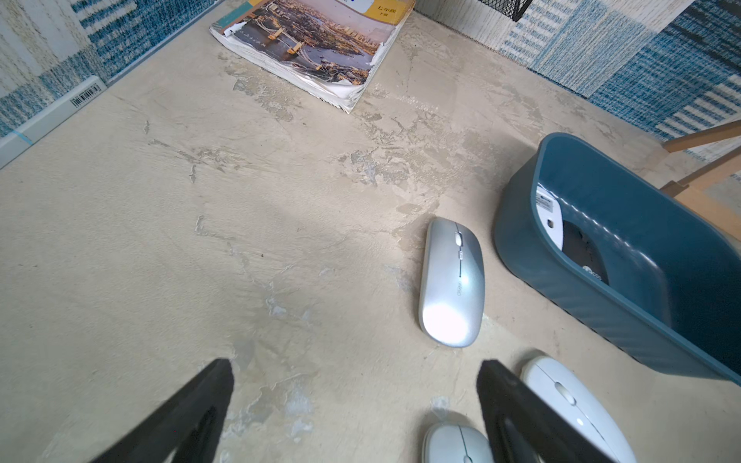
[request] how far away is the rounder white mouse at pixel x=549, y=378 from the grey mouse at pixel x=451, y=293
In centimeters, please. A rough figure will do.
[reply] 10 centimeters
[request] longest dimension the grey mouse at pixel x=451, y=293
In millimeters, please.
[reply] 103 millimeters
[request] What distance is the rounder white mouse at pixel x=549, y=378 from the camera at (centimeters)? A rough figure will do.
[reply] 21 centimeters
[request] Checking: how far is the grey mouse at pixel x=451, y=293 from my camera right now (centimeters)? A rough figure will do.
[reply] 21 centimeters
